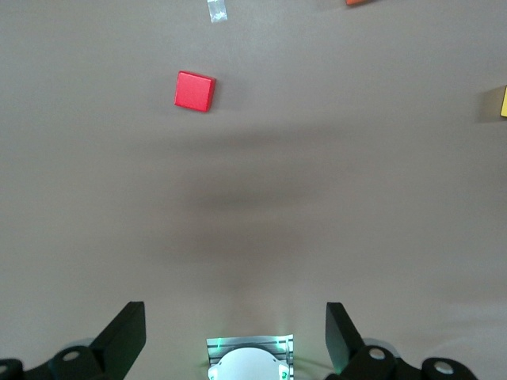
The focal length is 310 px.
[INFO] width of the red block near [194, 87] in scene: 5.3 centimeters
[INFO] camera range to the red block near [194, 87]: 44.3 centimeters
